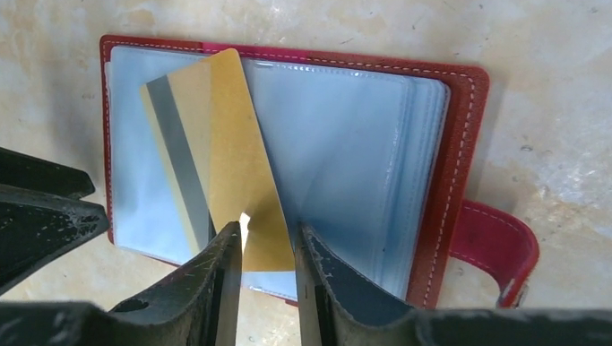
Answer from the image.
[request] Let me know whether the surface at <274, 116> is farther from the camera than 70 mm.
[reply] Yes.
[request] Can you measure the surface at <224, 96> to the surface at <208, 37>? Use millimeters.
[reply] 26 mm.
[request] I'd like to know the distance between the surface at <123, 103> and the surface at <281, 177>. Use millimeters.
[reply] 80 mm.
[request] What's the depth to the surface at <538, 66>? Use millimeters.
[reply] 115 mm.
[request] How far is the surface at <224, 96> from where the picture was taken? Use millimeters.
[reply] 145 mm.
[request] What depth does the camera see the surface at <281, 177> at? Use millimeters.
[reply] 146 mm.
